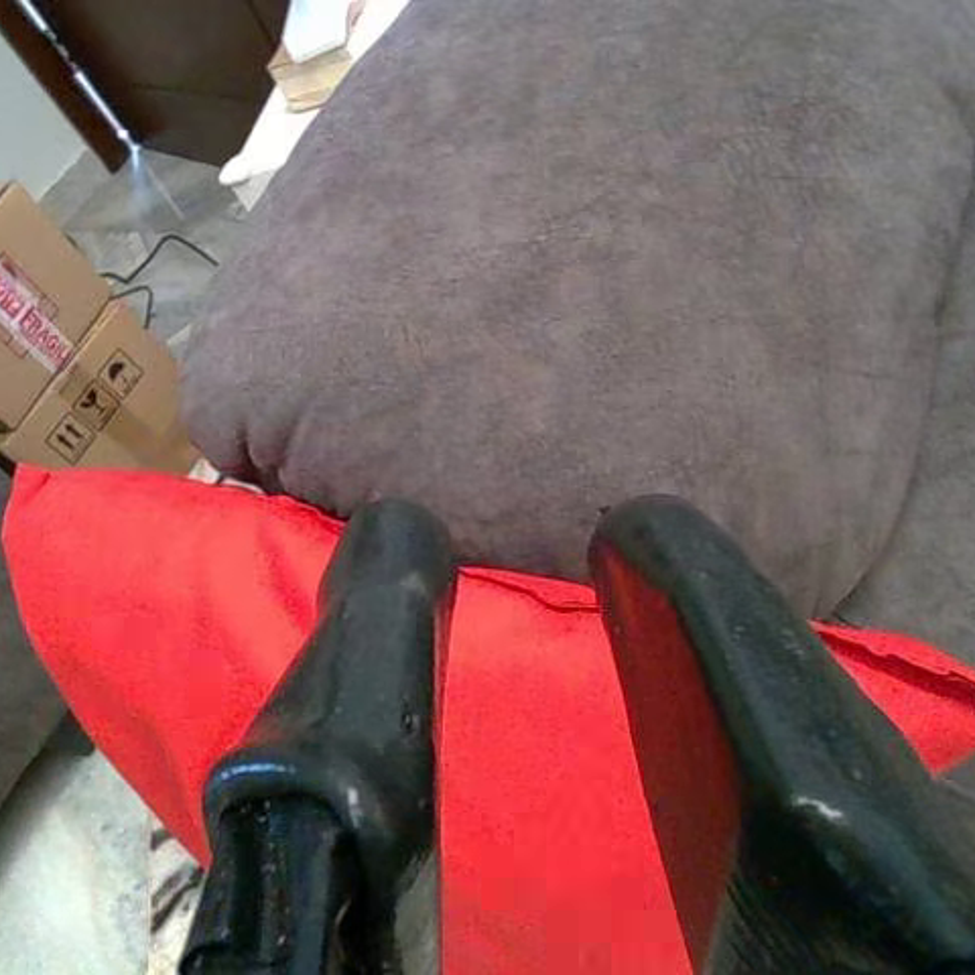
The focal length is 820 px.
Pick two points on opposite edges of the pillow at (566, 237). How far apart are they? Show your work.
True span: about 24.2 cm
Edges: (285, 170), (933, 325)
Span in pixels = sqrt((933 - 285)^2 + (325 - 170)^2) = 666 px
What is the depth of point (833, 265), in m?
0.25
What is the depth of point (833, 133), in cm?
26.8
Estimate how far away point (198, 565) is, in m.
0.29
